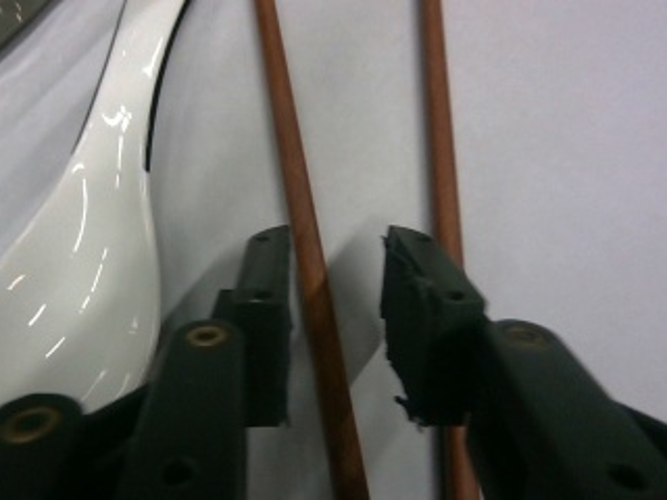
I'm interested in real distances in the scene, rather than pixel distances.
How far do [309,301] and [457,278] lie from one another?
0.04m

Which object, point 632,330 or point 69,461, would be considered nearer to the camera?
point 69,461

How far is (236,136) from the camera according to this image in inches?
4.72

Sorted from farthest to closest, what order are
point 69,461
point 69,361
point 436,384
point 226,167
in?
1. point 226,167
2. point 69,361
3. point 436,384
4. point 69,461

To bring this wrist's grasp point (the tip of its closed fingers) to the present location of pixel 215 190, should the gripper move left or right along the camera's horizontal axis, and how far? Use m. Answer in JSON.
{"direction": "left", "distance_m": 0.031}

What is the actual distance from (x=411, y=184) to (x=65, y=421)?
0.10 metres

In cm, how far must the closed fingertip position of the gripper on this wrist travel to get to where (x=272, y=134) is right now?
4.3

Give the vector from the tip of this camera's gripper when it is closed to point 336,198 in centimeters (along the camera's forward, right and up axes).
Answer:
(0.6, 0.1, 2.1)

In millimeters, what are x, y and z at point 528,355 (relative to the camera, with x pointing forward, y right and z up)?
(67, 28, -15)

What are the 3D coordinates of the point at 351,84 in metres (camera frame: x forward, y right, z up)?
(0.127, 0.005, 0.046)

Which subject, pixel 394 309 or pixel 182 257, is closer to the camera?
pixel 394 309

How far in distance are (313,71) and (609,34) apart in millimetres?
90

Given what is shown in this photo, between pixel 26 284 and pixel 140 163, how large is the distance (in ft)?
0.12

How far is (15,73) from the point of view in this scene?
0.379 ft

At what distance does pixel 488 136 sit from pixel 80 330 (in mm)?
117

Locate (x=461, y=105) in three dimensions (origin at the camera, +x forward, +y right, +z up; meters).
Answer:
(0.130, 0.036, 0.041)

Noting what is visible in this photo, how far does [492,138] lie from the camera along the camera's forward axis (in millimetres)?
129

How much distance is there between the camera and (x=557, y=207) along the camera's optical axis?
0.419 ft

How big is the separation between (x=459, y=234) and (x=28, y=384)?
0.353ft

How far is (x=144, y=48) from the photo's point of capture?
10.8 centimetres

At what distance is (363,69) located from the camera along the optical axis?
0.13 metres

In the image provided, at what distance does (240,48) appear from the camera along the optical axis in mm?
125

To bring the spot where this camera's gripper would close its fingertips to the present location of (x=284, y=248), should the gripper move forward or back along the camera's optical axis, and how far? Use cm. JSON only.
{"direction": "back", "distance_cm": 2.4}

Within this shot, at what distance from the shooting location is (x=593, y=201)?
129mm

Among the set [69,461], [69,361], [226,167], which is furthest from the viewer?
[226,167]

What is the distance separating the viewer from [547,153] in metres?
0.13
